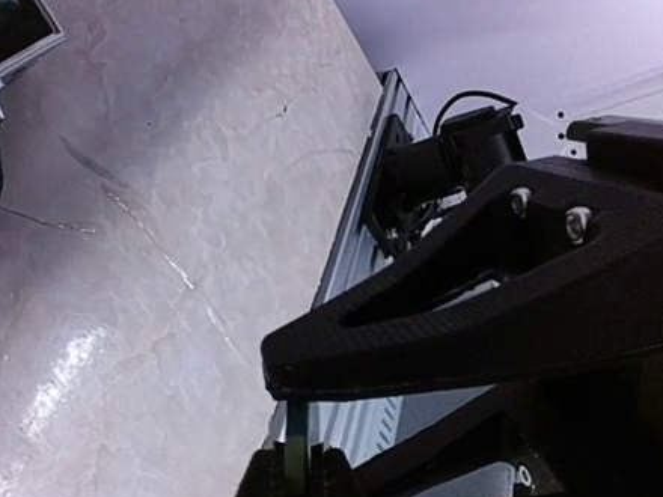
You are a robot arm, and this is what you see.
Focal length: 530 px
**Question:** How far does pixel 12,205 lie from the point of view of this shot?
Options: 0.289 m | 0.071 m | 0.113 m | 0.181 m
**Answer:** 0.181 m

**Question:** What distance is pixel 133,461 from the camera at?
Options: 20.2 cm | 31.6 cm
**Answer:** 20.2 cm

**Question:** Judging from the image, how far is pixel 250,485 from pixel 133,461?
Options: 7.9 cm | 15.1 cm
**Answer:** 15.1 cm

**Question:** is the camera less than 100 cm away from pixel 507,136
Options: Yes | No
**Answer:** Yes

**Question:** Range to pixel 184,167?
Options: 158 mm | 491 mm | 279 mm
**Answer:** 279 mm

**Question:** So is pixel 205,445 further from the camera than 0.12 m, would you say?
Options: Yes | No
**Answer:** Yes

